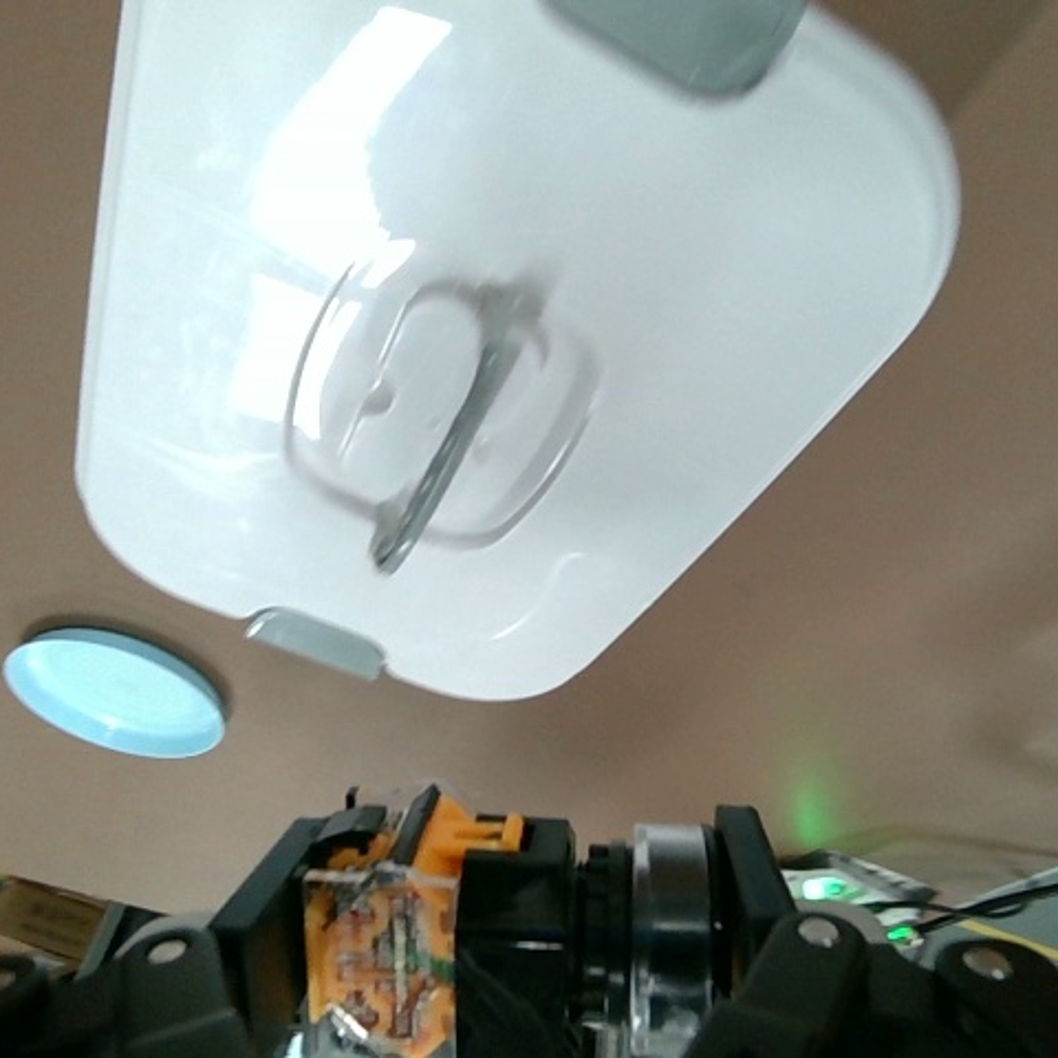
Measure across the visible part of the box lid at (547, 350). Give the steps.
Physical span ≈ 27.3 cm
Edges: (84, 350), (895, 350)
Span in the image = 895 - 84 = 811 px
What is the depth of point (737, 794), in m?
0.794
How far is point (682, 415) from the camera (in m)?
0.294
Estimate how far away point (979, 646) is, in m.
0.606
